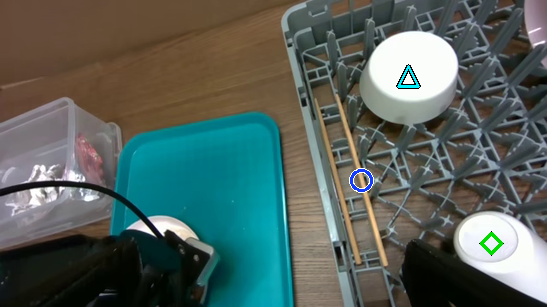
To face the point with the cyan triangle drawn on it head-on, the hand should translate 16.1cm to the right and 1.8cm up.
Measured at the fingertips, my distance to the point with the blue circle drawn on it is 29.5cm.
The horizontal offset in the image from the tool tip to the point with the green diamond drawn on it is 18.8cm to the right.
